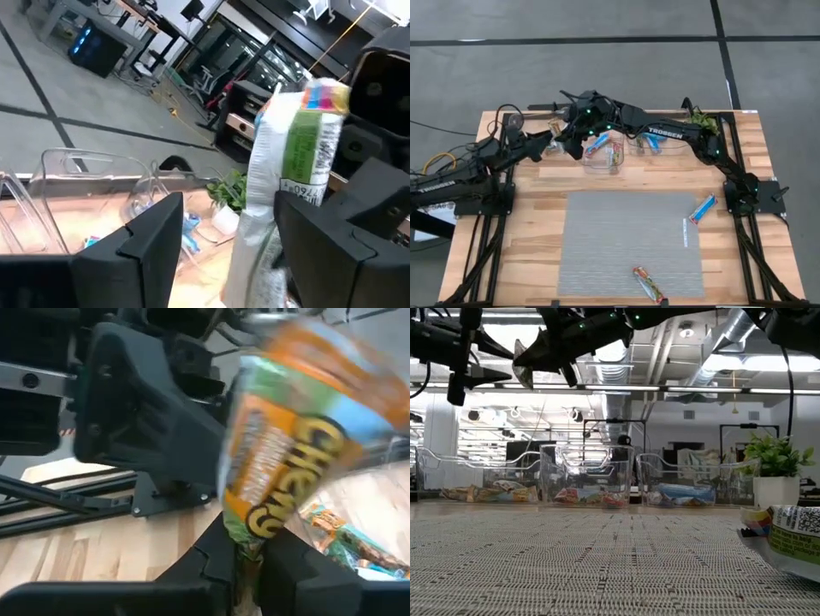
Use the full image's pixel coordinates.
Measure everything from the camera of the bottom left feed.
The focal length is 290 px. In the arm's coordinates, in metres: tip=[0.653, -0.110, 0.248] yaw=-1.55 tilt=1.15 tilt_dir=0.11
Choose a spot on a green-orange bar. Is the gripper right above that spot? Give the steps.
Green-orange bar: at (301, 465)
Where the gripper would land: (240, 519)
Error right in the image ≈ 0.020 m
Error up in the image ≈ -0.011 m (as if seen from straight overhead; perspective puts the point's pixel above the landing spot)
Image right, in the arm's axes = (cos(yaw), sin(yaw)) = (cos(-1.55), sin(-1.55)) = (0.021, -1.000)
Image up, in the arm's axes = (-sin(yaw), cos(yaw)) = (1.000, 0.021)
Move = error right · image right + error up · image up = 0.020 · (0.021, -1.000) + (-0.011) · (1.000, 0.021) = (-0.011, -0.020) m
New position = tip + move = (0.653, -0.110) + (-0.011, -0.020) = (0.642, -0.130) m
Distance to move = √((-0.011)² + (-0.020)²) = 0.023 m
Lined up (within 0.02 m)? 0.023 ≥ 0.02, so no
